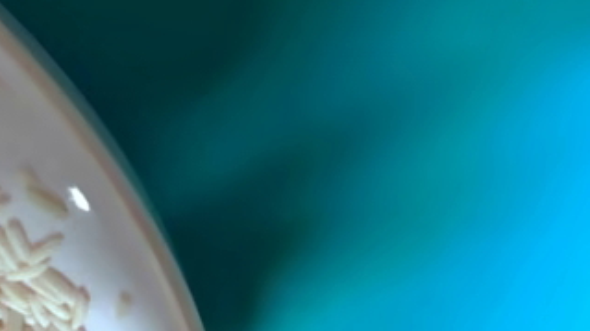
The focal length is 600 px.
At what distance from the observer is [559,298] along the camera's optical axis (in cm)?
10.2

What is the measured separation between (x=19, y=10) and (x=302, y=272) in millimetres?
56

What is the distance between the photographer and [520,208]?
9.1 centimetres

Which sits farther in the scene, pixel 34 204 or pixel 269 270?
pixel 269 270

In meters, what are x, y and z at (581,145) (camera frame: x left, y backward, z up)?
(-0.038, -0.086, 0.003)

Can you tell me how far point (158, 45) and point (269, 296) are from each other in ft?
0.146

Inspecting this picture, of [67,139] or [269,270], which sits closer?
[67,139]

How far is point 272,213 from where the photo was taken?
3.52 inches

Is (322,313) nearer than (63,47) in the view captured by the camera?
No

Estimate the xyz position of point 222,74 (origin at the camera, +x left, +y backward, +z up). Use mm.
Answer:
(10, -79, 12)

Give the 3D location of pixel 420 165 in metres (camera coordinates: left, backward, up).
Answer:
(-0.017, -0.086, 0.000)

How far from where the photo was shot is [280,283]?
0.096m

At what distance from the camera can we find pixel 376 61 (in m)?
0.078

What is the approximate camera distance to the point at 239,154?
8.5 centimetres

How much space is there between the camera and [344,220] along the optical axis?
91 mm

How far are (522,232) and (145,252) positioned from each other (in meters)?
0.055

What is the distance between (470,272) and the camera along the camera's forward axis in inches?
3.83

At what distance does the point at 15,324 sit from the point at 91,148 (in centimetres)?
3.0

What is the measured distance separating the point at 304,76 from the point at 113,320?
0.143 ft

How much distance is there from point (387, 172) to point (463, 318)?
3.3cm

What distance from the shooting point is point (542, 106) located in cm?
8.3
